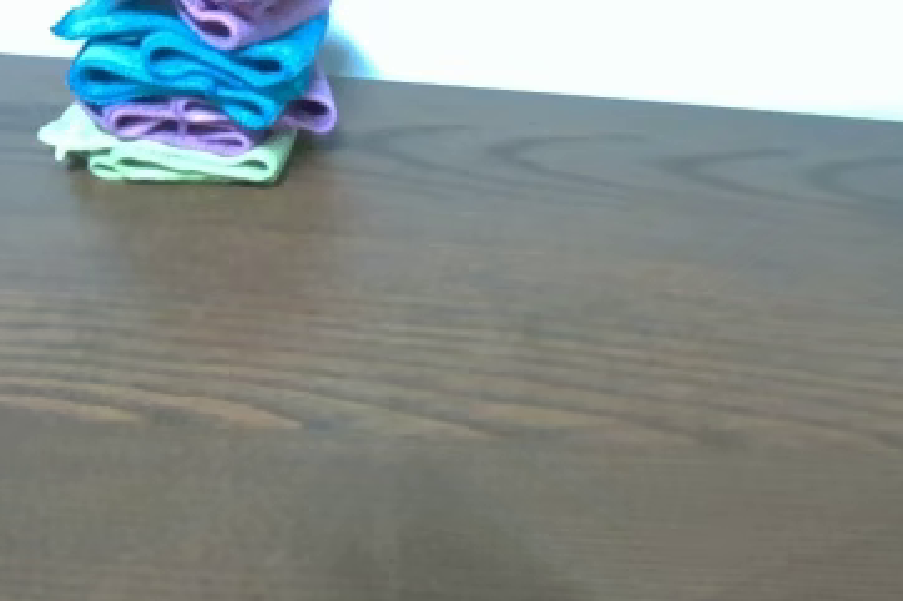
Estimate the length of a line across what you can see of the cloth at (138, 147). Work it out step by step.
True size ≈ 13.8 cm
Edges: (38, 136), (283, 164)
Apparent size = √((283 - 38)² + (164 - 136)²) = 247 px
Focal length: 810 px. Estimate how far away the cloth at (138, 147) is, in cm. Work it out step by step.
Depth = focal length · true size / apparent size = 810 · 13.8 / 247 = 45.3 cm
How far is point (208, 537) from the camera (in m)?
0.279
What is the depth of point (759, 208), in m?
0.484
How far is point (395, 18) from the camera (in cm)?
56.5
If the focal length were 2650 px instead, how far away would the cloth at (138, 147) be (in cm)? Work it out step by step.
Depth = focal length · true size / apparent size = 2650 · 13.8 / 247 = 148.1 cm
